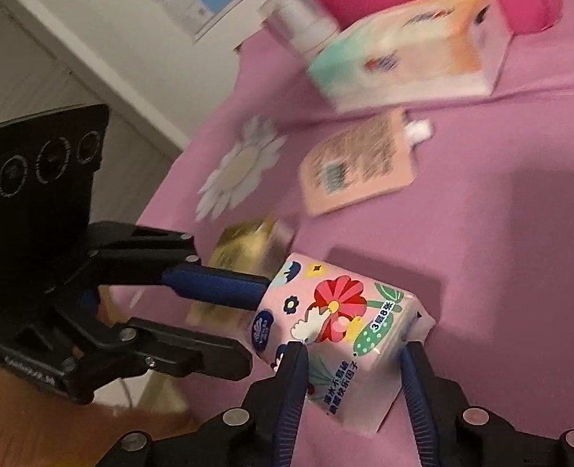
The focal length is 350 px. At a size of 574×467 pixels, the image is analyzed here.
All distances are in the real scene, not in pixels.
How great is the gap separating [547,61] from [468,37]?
0.066 metres

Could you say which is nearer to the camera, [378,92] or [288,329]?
[288,329]

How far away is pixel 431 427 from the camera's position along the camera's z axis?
67 millimetres

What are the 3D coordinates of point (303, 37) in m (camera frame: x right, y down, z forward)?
(0.006, -0.164, 0.258)

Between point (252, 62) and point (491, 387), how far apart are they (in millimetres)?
715

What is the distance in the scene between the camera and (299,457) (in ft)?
0.423

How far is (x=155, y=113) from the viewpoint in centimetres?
146.2

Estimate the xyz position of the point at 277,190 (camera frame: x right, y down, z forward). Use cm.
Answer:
(-0.8, -3.4, 27.9)

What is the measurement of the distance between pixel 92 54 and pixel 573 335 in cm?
173.3

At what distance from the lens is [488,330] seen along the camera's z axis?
4.22 inches

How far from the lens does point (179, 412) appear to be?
201 mm

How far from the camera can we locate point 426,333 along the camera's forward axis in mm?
120

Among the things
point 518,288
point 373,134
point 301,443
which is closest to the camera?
point 518,288

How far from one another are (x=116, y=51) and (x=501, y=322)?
1.480 meters

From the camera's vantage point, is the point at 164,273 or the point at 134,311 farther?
the point at 134,311

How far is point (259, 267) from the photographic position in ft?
0.666

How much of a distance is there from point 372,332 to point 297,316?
3.5 cm

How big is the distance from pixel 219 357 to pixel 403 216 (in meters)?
0.111

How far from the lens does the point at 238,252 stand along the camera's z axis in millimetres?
213

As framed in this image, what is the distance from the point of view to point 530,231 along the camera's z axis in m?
0.114

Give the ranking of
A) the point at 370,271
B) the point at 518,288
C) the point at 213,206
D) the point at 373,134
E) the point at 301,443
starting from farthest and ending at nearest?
the point at 213,206, the point at 373,134, the point at 370,271, the point at 301,443, the point at 518,288

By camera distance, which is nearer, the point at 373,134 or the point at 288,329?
the point at 288,329

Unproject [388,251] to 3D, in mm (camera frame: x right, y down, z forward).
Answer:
(49, 8, 163)
